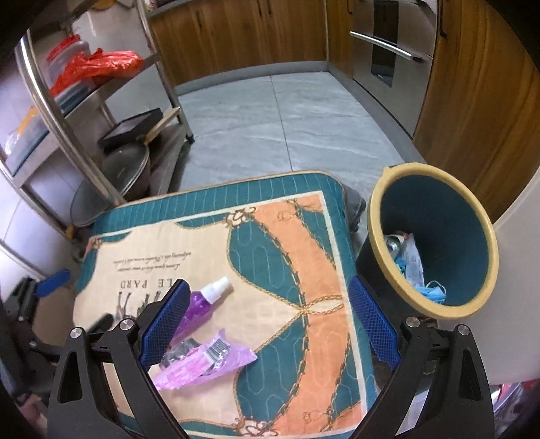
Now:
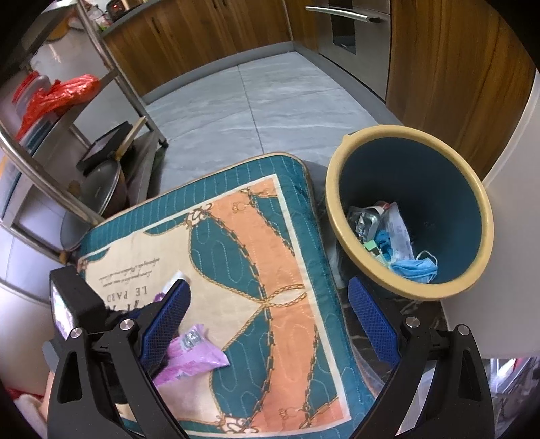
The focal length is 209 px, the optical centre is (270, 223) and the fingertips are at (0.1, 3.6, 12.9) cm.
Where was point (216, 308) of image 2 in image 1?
[252, 310]
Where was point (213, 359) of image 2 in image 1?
[240, 362]
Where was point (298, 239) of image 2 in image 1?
[340, 255]
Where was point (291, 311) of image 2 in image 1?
[328, 319]
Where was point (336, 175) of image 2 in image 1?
[379, 202]
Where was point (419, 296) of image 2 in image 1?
[432, 312]
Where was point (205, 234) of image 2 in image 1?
[247, 236]
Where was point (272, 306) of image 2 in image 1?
[310, 313]
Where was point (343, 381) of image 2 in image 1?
[366, 387]
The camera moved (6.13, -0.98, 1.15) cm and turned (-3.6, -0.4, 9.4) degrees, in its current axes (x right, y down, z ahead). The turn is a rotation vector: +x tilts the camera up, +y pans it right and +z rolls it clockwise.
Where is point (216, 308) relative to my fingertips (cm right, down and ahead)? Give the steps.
Same point in image 1: (252, 310)
Lens distortion: too large to triangulate
Estimated depth ≈ 23.1 cm
Right of the camera ≈ -6.5 cm
Down from the camera ≈ 10.2 cm
From the fingertips = (right, down, depth) − fingertips = (-6.5, 10.2, 23.1) − (0.1, 3.6, 12.9) = (-6.6, 6.6, 10.2) cm
Between the fingers? no
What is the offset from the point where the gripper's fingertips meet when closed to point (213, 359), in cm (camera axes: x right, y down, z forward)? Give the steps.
Same point in image 1: (240, 362)
Lens distortion: too large to triangulate
Estimated depth ≈ 18.8 cm
Right of the camera ≈ -6.2 cm
Down from the camera ≈ 15.0 cm
From the fingertips = (right, down, depth) − fingertips = (-6.2, 15.0, 18.8) − (0.1, 3.6, 12.9) = (-6.3, 11.4, 5.9) cm
Between the fingers? no
